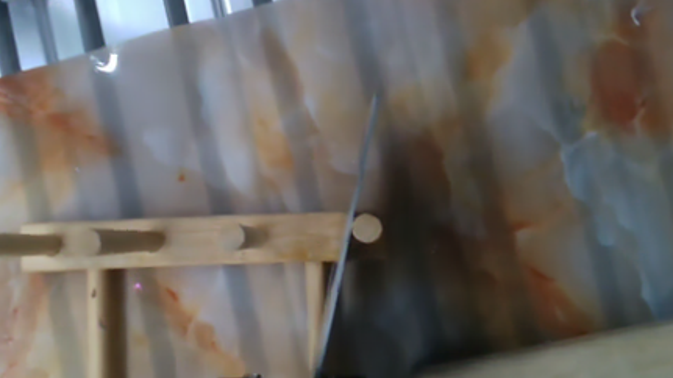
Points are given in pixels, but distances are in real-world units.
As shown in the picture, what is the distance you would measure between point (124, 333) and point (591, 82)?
0.24 m

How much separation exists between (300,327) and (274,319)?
12 mm

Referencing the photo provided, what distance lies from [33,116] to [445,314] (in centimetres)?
20.7

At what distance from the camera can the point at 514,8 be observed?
32.7 cm

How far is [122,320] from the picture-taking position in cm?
31.2

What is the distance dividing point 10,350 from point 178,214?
96 mm

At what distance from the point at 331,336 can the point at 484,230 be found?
83 millimetres

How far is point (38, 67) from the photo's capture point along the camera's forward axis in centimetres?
31.9

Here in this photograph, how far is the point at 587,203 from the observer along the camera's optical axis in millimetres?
321

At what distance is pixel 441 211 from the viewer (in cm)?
31.9

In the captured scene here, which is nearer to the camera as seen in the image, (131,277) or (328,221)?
(328,221)

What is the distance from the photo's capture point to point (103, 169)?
0.32 metres

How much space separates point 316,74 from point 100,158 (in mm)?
105

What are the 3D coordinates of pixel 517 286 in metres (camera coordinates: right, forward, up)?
(0.080, 0.318, -0.043)

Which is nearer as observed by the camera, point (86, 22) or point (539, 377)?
point (539, 377)

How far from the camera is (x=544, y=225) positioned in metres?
0.32

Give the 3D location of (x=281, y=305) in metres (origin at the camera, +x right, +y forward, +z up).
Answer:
(-0.024, 0.314, -0.052)

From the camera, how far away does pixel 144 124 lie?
0.32 meters

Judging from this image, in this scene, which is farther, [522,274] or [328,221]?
[522,274]

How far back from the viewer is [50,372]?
30.9 cm

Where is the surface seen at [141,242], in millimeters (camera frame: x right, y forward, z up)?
(-76, 271, -21)
